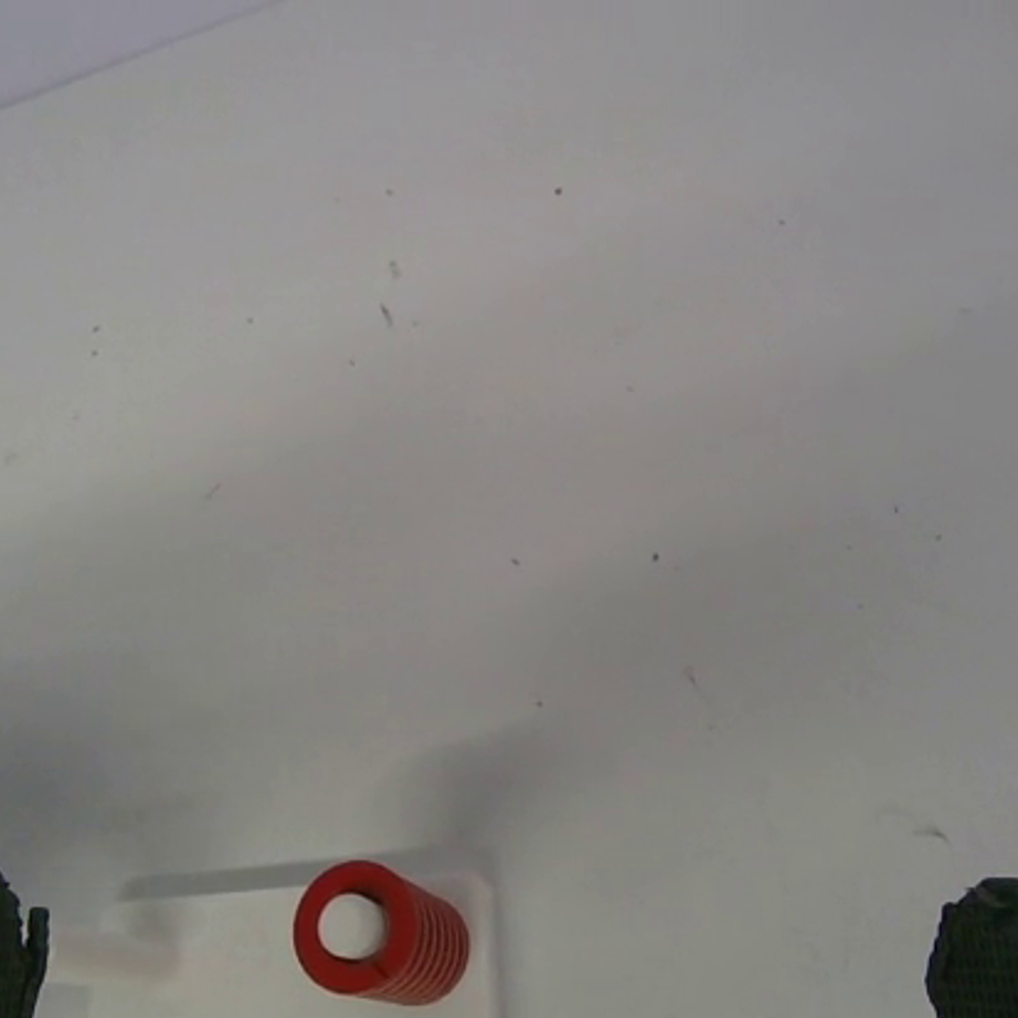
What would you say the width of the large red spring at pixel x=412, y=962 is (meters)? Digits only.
0.028
